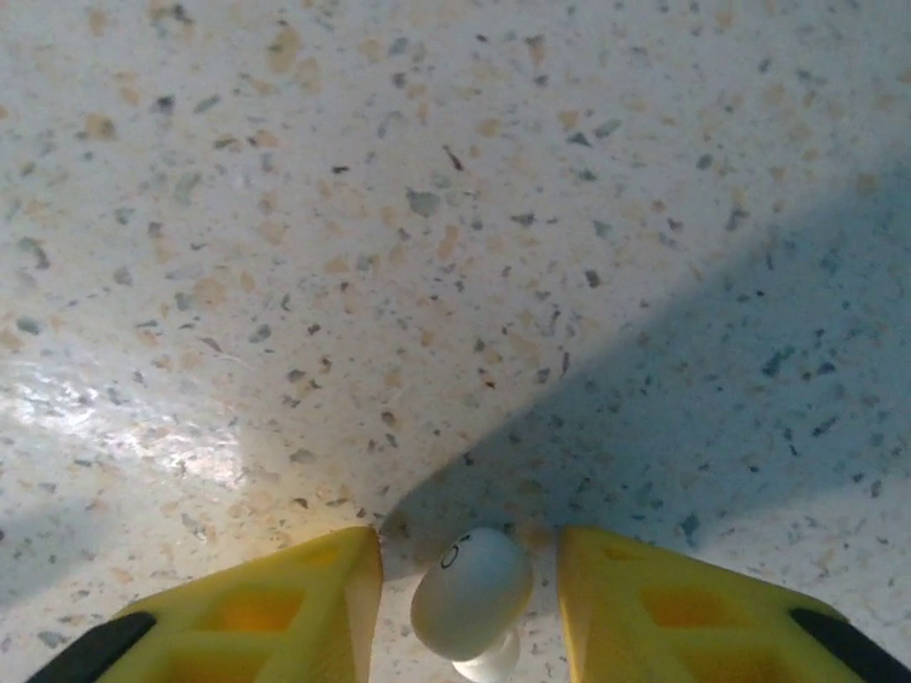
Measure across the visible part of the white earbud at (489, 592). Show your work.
Physical size ~ 2.1 cm
Edges: (442, 657), (524, 547)
Apparent size = sqrt((524 - 442)**2 + (657 - 547)**2) = 137 px
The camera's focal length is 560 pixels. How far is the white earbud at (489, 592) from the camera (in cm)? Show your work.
Distance from the camera = focal length * physical size / apparent size = 560 * 2.1 / 137 = 8.6 cm
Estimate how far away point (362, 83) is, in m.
0.073
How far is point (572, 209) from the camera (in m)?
0.080
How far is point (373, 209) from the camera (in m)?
0.078
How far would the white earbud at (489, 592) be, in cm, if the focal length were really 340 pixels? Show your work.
Distance from the camera = focal length * physical size / apparent size = 340 * 2.1 / 137 = 5.2 cm
